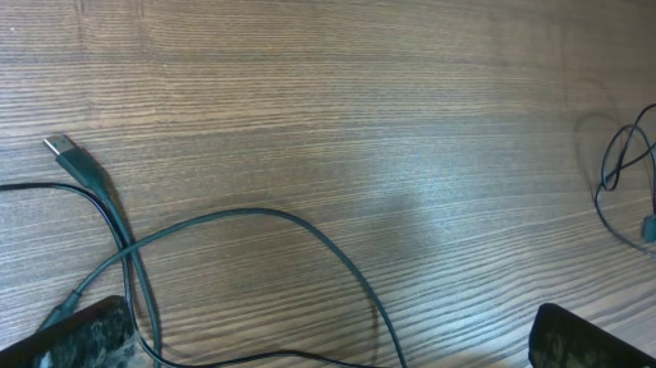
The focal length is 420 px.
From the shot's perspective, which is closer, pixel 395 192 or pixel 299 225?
pixel 299 225

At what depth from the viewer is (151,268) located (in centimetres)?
28.3

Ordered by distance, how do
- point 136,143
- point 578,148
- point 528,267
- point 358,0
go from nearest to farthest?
1. point 136,143
2. point 358,0
3. point 528,267
4. point 578,148

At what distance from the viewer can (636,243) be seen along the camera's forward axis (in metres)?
0.52

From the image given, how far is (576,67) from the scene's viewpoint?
0.48 meters

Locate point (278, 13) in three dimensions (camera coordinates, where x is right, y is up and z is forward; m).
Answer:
(-0.040, 0.136, 0.327)

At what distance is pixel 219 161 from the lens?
30.4cm

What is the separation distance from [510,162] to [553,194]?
7.3 centimetres

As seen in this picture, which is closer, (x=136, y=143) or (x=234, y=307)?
(x=136, y=143)

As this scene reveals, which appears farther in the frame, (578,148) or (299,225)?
(578,148)

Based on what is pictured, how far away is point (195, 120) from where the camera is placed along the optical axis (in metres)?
0.30

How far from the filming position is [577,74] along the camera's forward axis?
479mm

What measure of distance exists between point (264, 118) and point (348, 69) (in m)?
0.09

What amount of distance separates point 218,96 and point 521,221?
12.88 inches

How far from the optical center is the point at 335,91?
346mm

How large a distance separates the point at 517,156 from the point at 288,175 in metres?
0.26

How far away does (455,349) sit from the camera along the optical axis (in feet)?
1.28

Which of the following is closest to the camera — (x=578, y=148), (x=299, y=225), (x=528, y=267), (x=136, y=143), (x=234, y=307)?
(x=136, y=143)

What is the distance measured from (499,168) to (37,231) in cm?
39.3

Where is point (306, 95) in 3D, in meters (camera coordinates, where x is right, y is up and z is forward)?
(-0.017, 0.072, 0.334)

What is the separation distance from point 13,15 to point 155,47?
8.1cm

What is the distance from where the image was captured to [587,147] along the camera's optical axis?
482 mm

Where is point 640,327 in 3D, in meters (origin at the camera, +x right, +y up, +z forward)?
(0.395, -0.182, 0.514)
